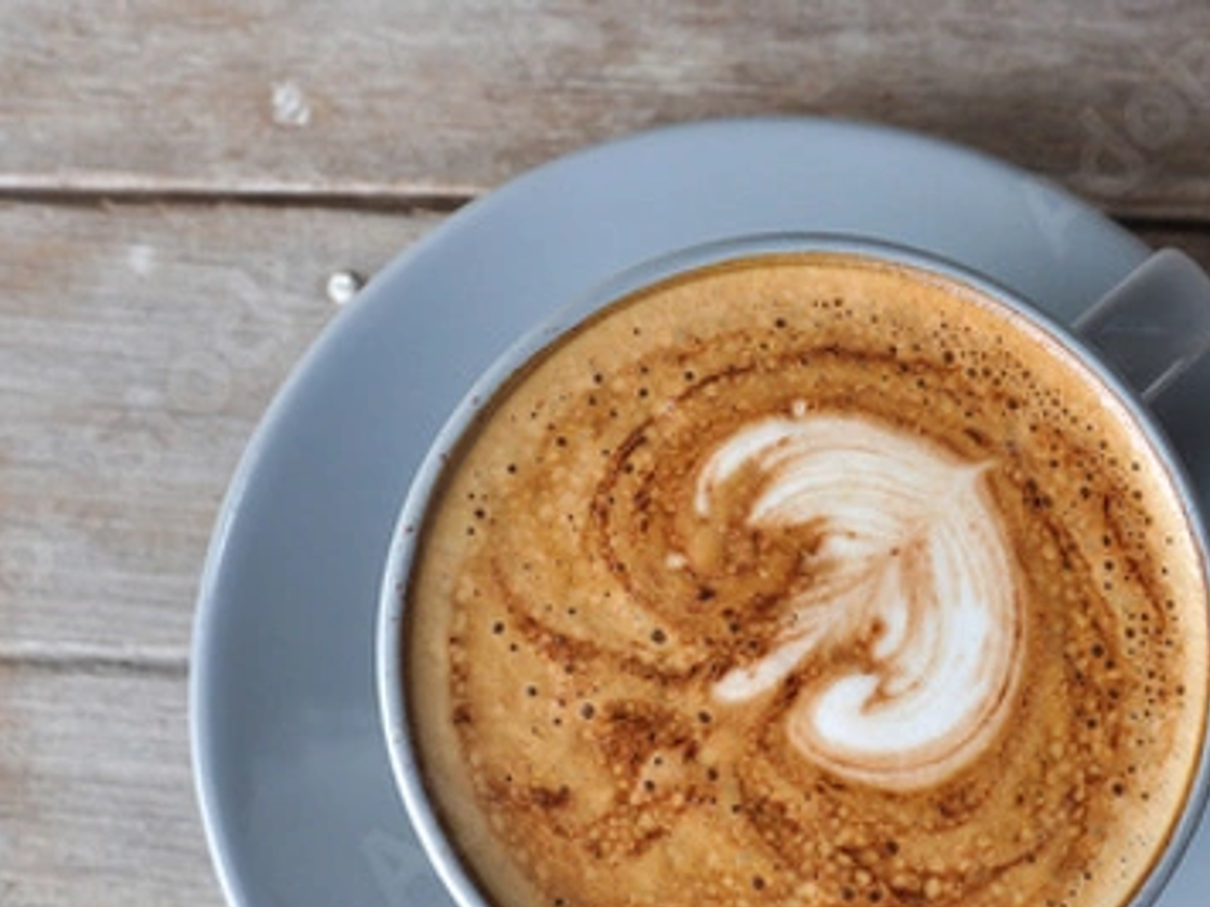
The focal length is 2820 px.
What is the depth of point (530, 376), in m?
0.347
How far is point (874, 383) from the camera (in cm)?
34.9
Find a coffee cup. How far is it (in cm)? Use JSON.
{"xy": [812, 652], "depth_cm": 34.7}
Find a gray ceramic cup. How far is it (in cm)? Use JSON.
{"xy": [1126, 376], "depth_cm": 34.9}
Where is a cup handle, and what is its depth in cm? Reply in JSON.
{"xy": [1157, 322], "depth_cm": 34.8}
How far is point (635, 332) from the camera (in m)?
0.348
